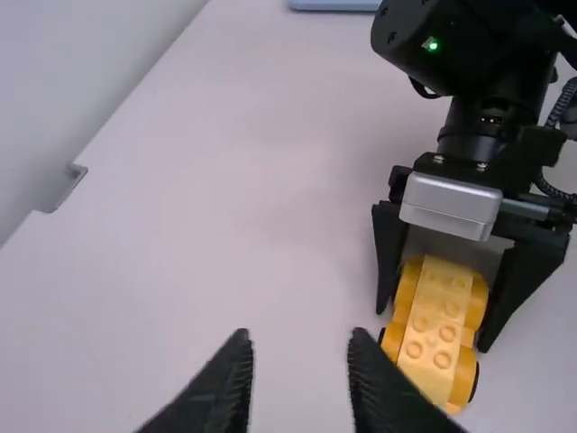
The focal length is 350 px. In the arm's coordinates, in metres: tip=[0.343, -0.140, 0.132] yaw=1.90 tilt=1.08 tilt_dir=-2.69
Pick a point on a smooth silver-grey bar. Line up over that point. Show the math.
Smooth silver-grey bar: pixel (450, 208)
Where the gripper would land: (357, 415)
Offset right in the image ≈ 0.064 m
Offset up in the image ≈ 0.078 m
Image right, in the arm's axes = (cos(yaw), sin(yaw)) = (cos(1.90), sin(1.90)) = (-0.323, 0.946)
Image up, in the arm's axes = (-sin(yaw), cos(yaw)) = (-0.946, -0.323)
Move = offset right × image right + offset up × image up = 0.064 × (-0.323, 0.946) + 0.078 × (-0.946, -0.323) = (-0.094, 0.035) m
Target = tip + move = (0.343, -0.140) + (-0.094, 0.035) = (0.249, -0.105) m
Length of the move = √((-0.094)² + 0.035²) = 0.100 m
Lined up already (within 0.02 m)? 0.100 ≥ 0.02, so no
